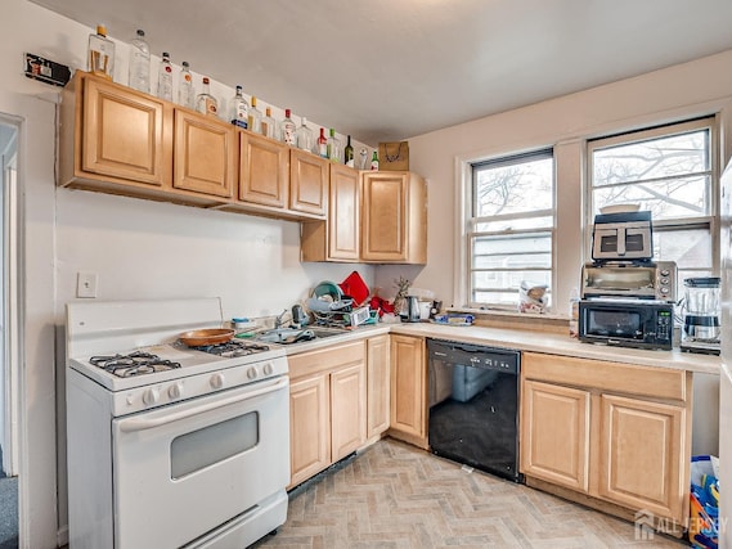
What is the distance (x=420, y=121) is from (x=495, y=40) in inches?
44.4

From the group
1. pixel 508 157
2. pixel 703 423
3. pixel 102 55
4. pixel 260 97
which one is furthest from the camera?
pixel 508 157

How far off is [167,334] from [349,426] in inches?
50.9

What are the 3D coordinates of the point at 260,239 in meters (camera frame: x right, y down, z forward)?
(-0.77, -0.25, 2.64)

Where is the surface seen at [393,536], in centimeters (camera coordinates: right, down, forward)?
(13, 133, 185)

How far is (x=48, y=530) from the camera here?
5.52 ft

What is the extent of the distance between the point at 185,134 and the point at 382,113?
1611mm

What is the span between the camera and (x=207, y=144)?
198cm

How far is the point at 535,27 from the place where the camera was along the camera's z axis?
75.9 inches

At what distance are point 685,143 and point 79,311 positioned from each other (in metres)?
3.63

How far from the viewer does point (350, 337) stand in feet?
8.09

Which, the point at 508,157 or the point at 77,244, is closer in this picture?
the point at 77,244

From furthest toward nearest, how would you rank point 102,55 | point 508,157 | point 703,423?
point 508,157
point 703,423
point 102,55

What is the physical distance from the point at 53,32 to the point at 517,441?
3355 millimetres

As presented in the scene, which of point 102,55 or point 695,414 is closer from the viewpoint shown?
point 102,55

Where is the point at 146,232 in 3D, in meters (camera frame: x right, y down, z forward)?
(-1.25, -0.24, 2.03)

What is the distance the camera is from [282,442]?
187cm

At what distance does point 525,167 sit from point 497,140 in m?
0.33

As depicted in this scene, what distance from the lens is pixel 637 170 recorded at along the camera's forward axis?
2545 mm

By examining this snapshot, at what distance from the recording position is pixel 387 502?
6.99 feet

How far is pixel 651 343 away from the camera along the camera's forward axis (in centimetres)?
206

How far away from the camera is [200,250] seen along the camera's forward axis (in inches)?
89.7
